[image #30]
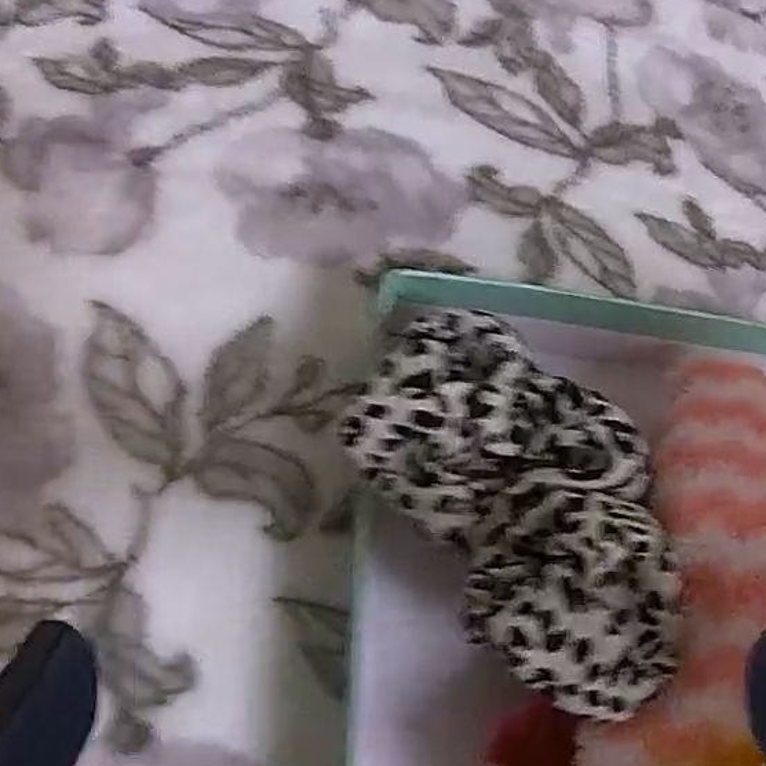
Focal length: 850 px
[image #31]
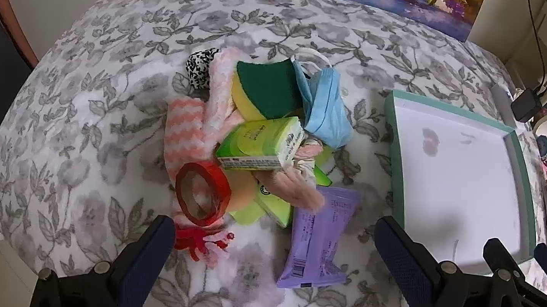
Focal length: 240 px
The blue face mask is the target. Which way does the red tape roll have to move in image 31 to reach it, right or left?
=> right
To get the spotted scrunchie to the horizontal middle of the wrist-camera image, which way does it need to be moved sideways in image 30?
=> left
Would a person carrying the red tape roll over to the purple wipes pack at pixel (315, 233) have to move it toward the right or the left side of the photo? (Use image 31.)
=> right
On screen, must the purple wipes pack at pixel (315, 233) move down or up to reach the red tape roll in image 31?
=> up
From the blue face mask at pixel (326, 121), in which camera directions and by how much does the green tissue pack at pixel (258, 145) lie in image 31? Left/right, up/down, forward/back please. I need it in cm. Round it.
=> 6 centimeters to the left, 2 centimeters down, 2 centimeters back
